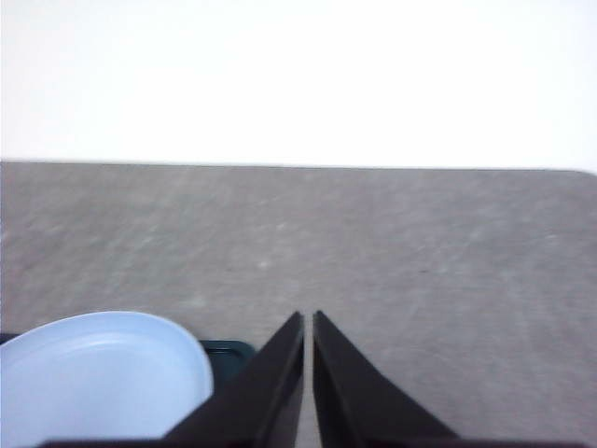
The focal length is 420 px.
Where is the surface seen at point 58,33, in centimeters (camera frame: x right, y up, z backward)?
(-35.9, 27.4, -61.1)

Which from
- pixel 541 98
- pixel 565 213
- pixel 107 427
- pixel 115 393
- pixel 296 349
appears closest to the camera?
pixel 296 349

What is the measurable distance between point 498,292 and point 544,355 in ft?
0.282

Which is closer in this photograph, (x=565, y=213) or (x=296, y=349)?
(x=296, y=349)

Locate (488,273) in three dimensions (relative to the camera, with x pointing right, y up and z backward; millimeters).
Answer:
(211, -58, -491)

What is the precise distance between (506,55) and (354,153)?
26.8 cm

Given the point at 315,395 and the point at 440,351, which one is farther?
the point at 440,351

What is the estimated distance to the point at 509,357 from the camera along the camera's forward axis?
1.269 feet

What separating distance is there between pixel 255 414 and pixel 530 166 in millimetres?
779

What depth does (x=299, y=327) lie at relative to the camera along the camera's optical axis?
0.366 feet

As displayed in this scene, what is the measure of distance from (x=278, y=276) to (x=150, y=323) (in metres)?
0.149

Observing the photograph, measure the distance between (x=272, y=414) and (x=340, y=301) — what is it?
0.376m

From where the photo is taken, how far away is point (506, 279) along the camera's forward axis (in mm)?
482

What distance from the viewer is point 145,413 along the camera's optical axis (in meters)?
0.322

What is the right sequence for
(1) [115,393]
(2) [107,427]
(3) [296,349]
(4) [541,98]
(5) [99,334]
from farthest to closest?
(4) [541,98]
(5) [99,334]
(1) [115,393]
(2) [107,427]
(3) [296,349]

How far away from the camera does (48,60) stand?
631mm

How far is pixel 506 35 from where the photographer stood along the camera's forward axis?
0.618 m

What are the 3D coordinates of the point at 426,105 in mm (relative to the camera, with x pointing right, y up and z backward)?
(191, 188, -673)

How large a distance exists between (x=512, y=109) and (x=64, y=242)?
0.676m

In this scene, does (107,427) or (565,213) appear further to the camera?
(565,213)

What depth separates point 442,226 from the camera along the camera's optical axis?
0.573 metres

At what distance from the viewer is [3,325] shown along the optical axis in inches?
15.81

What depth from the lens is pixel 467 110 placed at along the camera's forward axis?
678 mm
